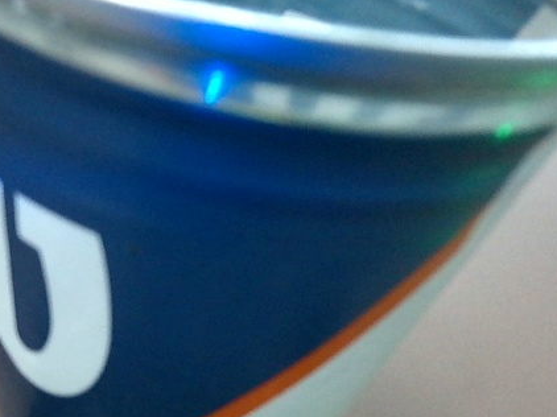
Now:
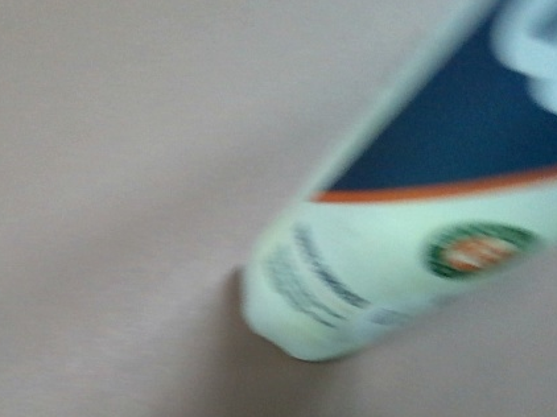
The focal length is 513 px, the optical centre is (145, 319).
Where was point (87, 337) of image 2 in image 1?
out of view
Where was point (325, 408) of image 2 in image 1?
out of view
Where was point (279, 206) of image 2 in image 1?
out of view
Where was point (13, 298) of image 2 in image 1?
out of view
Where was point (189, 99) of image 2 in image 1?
out of view
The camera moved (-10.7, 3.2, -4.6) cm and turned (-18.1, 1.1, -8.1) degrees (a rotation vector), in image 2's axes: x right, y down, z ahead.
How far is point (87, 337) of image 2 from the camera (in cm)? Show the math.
Match in image 1: out of view, so can't triangulate
Depth by eye ≈ 23.9 cm
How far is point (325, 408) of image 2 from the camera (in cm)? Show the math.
Match in image 1: out of view, so can't triangulate
Depth by eye ≈ 25.3 cm
